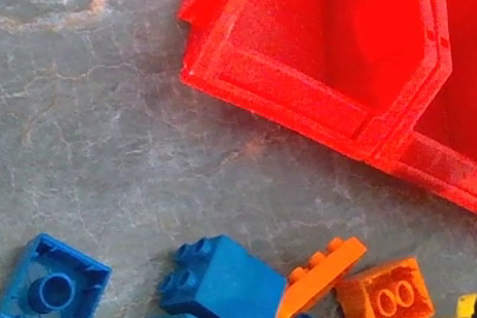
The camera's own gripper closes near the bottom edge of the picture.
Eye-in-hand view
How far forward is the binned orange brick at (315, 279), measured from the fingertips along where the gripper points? 123 millimetres
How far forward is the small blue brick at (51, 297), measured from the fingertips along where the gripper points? 80 millimetres
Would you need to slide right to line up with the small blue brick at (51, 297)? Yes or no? No
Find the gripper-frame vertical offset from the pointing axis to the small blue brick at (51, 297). 78 millimetres down
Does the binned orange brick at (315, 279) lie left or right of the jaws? Right
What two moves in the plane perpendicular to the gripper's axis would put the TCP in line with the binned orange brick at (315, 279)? 52 millimetres right and 109 millimetres down
